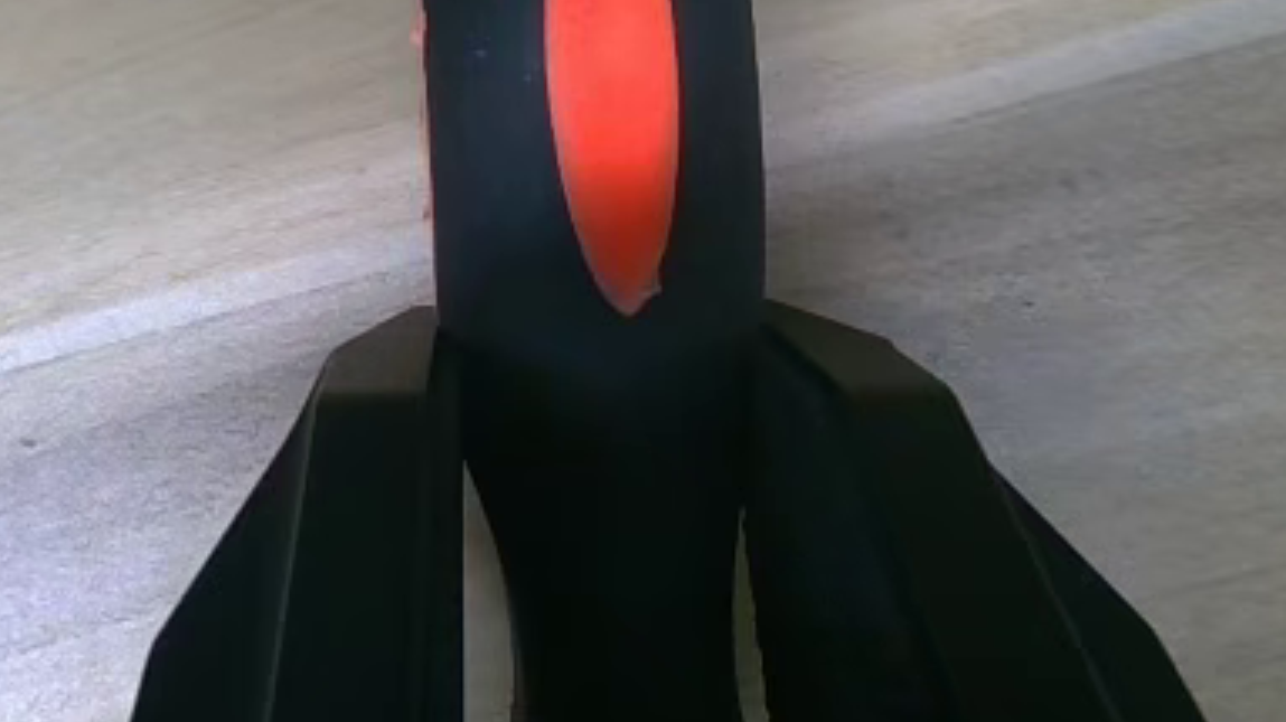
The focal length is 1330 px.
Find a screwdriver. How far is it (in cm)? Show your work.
Position in the image: (592, 85)
Edge pixels: (460, 355), (752, 339)
Span in pixels = √((752 − 460)² + (355 − 339)²) = 292 px
True span ≈ 2.0 cm
Depth = focal length × true span / span in pixels = 1330 × 2.0 / 292 = 9.1 cm
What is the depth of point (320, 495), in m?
0.072
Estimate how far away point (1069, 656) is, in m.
0.064
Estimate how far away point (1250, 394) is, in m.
0.108
